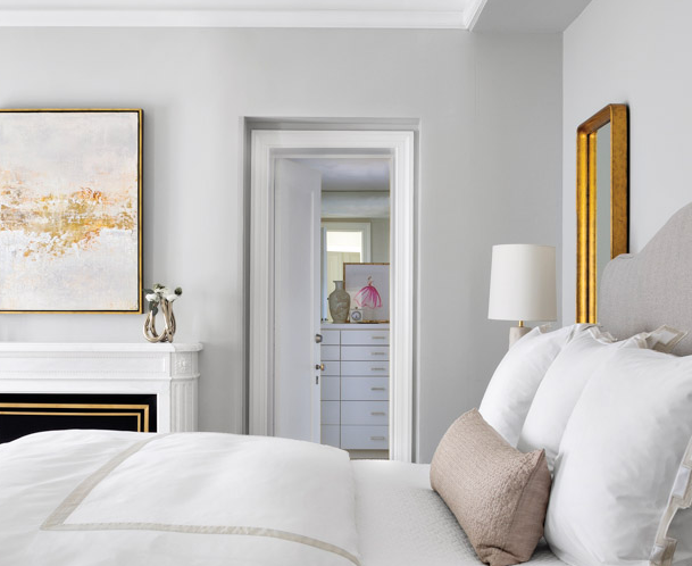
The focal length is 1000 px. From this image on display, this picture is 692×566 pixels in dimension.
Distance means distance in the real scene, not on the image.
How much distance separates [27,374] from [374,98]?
2068 millimetres

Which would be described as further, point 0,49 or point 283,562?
point 0,49

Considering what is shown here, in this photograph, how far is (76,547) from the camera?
1688 mm

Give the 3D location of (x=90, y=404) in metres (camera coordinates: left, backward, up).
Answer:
(1.18, -4.49, -0.56)

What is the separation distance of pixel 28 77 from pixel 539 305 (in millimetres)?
2621

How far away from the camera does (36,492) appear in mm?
1937

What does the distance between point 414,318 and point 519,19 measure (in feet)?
4.65

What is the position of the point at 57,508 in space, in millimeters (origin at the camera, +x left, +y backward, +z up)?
(560, -1866, -437)

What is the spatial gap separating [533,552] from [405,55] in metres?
3.29

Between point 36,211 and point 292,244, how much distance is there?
128 centimetres

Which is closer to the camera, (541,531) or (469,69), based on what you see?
(541,531)

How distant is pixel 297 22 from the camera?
4.83m

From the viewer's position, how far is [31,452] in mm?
2345

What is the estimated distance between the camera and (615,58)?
4.05 meters

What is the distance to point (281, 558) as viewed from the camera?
1.70 metres

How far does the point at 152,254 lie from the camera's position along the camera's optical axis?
4.76 metres

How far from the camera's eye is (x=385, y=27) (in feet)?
15.9

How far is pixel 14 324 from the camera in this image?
467 centimetres

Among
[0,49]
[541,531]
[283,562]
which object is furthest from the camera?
[0,49]

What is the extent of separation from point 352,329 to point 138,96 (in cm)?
275

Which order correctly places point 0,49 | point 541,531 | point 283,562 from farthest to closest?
point 0,49 > point 541,531 > point 283,562

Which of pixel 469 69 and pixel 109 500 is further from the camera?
pixel 469 69

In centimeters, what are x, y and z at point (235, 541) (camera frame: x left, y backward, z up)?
(20, -174, -46)
